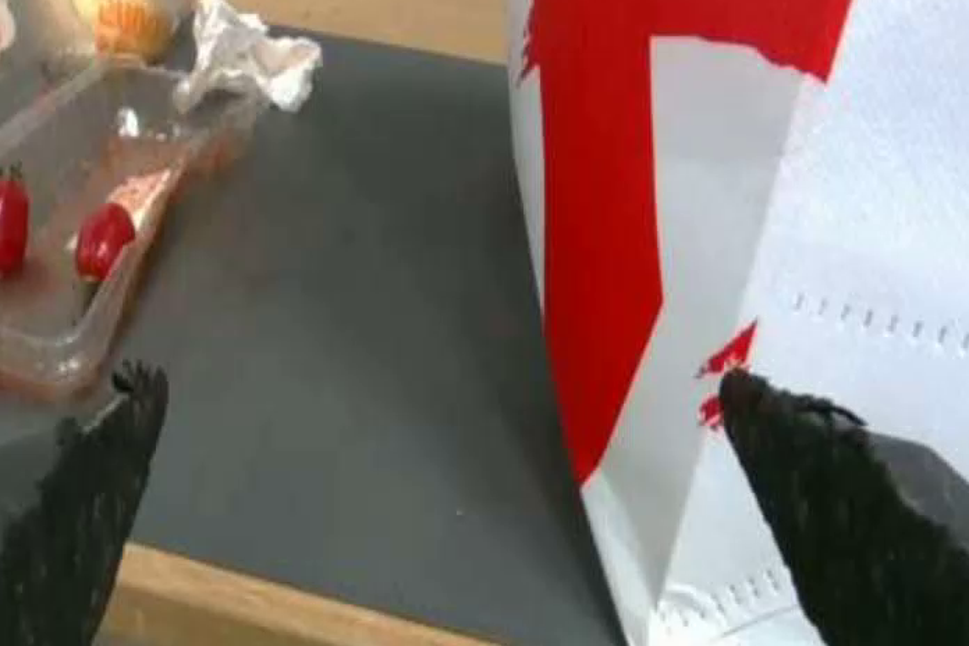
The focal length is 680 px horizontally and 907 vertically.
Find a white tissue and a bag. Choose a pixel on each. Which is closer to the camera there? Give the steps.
White tissue: at (238, 60), depth ≈ 42.5 cm
Bag: at (787, 95), depth ≈ 14.1 cm
Depths: 14.1 < 42.5
Closer: bag
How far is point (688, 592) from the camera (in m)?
0.19
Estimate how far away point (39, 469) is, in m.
0.09
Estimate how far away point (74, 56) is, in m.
0.43
